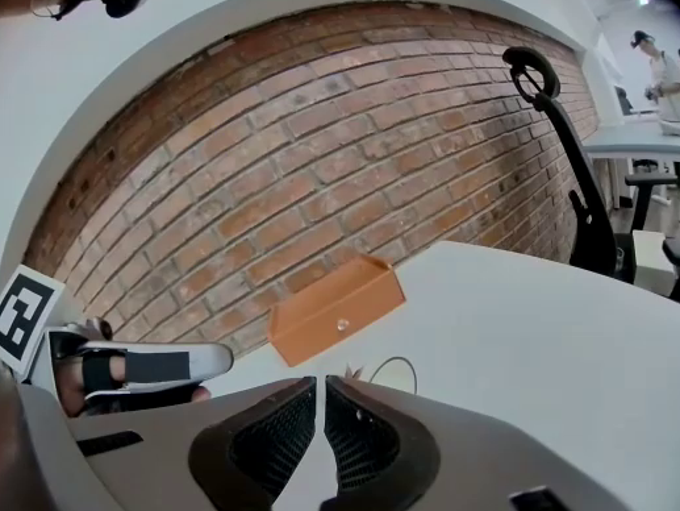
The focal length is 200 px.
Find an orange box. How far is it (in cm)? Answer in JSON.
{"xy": [330, 310], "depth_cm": 32.5}
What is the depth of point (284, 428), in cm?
7.5
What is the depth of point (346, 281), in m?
0.381
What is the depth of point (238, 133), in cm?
35.2
